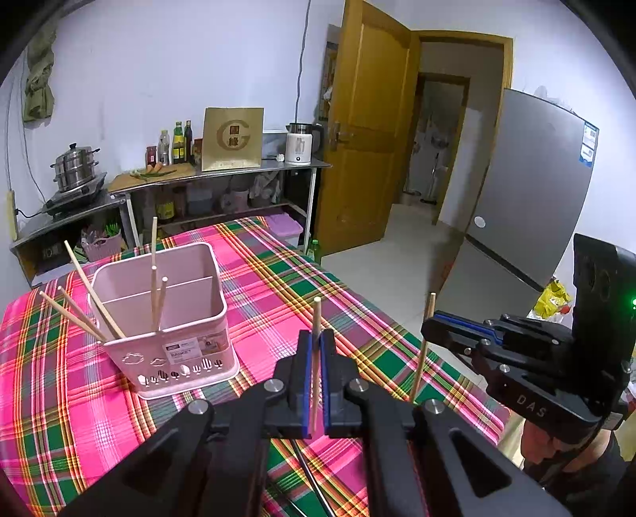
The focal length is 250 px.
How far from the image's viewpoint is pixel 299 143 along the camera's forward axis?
1.15 metres

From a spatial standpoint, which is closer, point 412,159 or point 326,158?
point 326,158

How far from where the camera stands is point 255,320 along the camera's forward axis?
1.165ft

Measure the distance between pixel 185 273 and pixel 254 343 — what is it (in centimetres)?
13.2

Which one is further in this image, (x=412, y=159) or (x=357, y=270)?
(x=412, y=159)

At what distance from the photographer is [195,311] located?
0.815 ft

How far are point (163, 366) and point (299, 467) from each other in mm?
178

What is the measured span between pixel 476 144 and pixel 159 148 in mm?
2952

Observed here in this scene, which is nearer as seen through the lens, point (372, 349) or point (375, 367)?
point (375, 367)

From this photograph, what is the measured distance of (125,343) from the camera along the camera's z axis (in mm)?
169

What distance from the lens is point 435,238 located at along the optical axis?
2.46 m

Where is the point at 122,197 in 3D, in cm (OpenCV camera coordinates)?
(-82.8, -33.0, 77.7)

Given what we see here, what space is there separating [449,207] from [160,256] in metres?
3.12

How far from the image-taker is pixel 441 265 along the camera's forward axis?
198.9 cm

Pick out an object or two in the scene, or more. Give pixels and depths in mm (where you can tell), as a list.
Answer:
- yellow door (369, 131): 1433 mm
- grey fridge (528, 179)
- steel shelf (223, 175): 994 mm
- plaid tablecloth (278, 286): 426 mm
- steamer pot (75, 167)
- pink two-compartment basket (171, 318): 234 mm

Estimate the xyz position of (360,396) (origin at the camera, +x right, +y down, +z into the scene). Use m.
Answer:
(0.016, 0.041, 0.073)

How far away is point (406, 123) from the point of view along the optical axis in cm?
159.1

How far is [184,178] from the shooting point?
0.90 m
